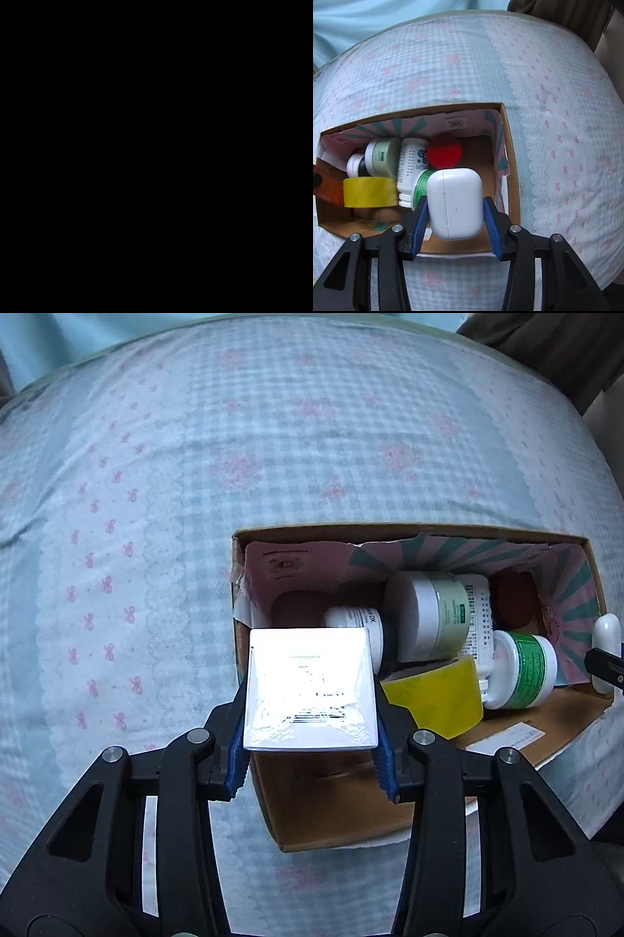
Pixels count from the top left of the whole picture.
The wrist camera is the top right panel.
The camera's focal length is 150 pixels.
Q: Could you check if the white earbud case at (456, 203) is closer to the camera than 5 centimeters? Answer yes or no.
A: no
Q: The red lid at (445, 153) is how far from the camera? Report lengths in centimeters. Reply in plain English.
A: The camera is 22.4 centimeters from the red lid at (445, 153).
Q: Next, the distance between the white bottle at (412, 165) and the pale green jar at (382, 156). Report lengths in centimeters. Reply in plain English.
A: I'd say 5.0 centimeters.
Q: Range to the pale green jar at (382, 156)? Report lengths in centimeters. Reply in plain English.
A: Somewhere near 19.6 centimeters.
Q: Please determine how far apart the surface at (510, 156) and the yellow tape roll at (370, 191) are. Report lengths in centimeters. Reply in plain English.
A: Approximately 19.9 centimeters.
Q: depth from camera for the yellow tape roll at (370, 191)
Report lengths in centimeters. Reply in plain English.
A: That's 17.7 centimeters.
